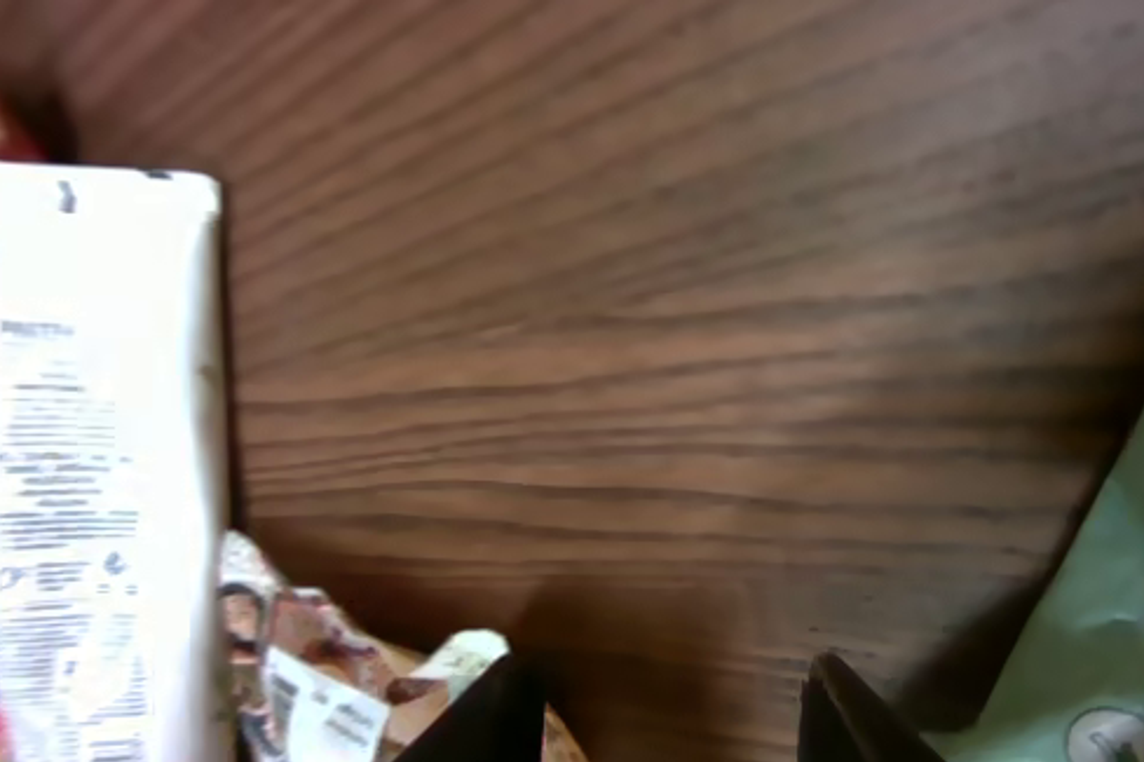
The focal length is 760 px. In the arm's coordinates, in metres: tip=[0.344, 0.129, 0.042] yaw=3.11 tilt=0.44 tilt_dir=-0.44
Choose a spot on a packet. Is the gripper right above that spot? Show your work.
Packet: pixel (76, 411)
Where the gripper would land: (789, 534)
Gap right in the image ≈ -0.179 m
Gap up in the image ≈ 0.009 m
Image right, in the arm's axes = (cos(yaw), sin(yaw)) = (cos(3.11), sin(3.11)) = (-1.000, 0.032)
Image up, in the arm's axes = (-sin(yaw), cos(yaw)) = (-0.032, -1.000)
Move = gap right · image right + gap up · image up = -0.179 · (-1.000, 0.032) + 0.009 · (-0.032, -1.000) = (0.179, -0.015) m
Target = tip + move = (0.344, 0.129) + (0.179, -0.015) = (0.523, 0.114) m
Distance to move = √(0.179² + (-0.015)²) = 0.180 m
Lined up (within 0.02 m)? 0.180 ≥ 0.02, so no
